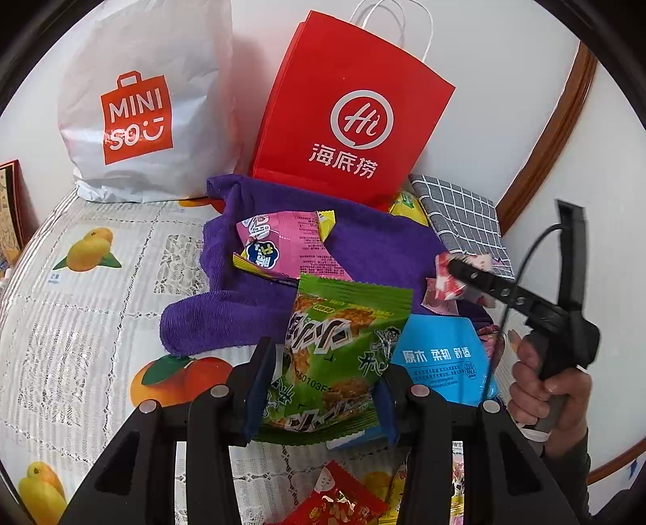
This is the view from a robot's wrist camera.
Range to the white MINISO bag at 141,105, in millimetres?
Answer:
roughly 155 millimetres
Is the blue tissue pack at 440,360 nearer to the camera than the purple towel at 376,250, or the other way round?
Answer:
the blue tissue pack
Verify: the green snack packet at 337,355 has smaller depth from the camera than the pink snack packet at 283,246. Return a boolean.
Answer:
true
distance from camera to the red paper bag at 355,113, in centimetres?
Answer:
roughly 25.3 centimetres
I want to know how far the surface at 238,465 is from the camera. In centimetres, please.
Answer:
roughly 11.8 centimetres
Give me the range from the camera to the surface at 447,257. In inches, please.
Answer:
roughly 9.9 inches
